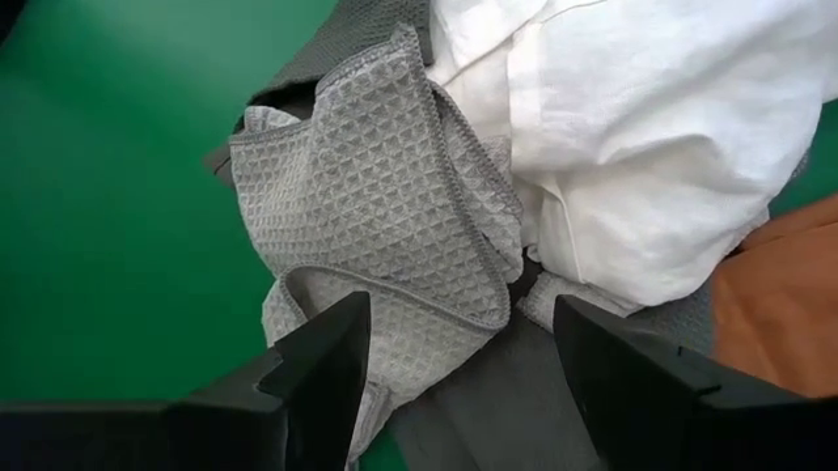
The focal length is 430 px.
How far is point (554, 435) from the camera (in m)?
0.195
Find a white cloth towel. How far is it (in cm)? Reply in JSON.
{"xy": [652, 97], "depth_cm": 15.5}
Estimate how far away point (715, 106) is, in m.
0.159
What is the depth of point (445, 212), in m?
0.171
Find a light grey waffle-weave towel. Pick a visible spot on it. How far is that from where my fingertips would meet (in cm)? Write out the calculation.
Where the fingertips would meet: at (466, 313), depth ≈ 10.9 cm
Light grey waffle-weave towel: at (380, 204), depth ≈ 18.1 cm
Ahead = object depth − fingertip depth = 18.1 − 10.9 = 7.2 cm
Right of the fingertips ≈ -2.9 cm
Down from the fingertips ≈ -3.4 cm
Straight-line distance = √(ahead² + right² + down²) = √(7.2² + (-2.9)² + (-3.4)²) = 8.5 cm
